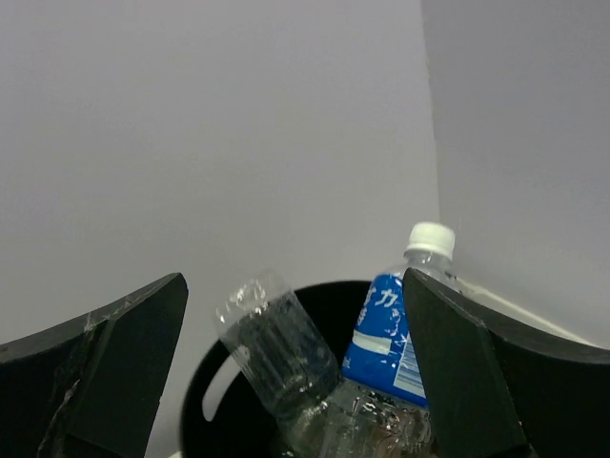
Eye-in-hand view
viewer distance to pixel (479,93) ... 487 mm
camera-nearest of pixel (373,60) and pixel (178,317) ... Pixel (178,317)
pixel (40,20)–pixel (479,93) distance ... 484 mm
estimated depth of pixel (40,20) ... 320 mm
pixel (136,409) z-depth ... 106 mm
pixel (526,216) distance from viewpoint ... 505 mm
pixel (287,270) camera range ... 530 mm
